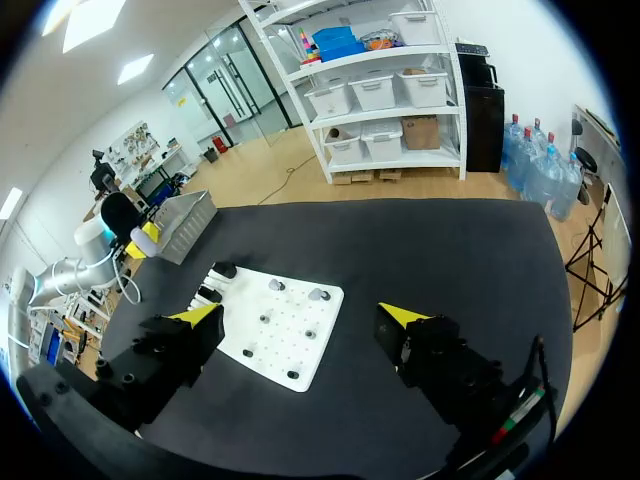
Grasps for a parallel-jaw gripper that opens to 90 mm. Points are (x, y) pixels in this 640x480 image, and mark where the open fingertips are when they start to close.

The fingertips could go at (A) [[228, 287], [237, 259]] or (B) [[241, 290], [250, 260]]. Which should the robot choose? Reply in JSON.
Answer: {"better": "A", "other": "misses"}

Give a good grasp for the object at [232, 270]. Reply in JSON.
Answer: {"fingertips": [[221, 289], [234, 257]]}

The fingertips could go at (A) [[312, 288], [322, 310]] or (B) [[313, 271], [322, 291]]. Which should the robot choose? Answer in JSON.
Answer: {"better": "A", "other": "finger_hits_object"}

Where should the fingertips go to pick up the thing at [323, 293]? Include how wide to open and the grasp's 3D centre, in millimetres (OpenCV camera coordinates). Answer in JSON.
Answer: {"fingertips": [[301, 307], [338, 287]], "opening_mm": 60, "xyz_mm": [19, 91, 288]}

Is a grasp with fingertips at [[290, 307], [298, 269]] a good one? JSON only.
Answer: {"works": false, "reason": "misses"}

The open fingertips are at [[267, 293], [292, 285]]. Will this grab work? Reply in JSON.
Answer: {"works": true}

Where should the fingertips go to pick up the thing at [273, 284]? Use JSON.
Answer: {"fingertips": [[269, 292], [290, 285]]}

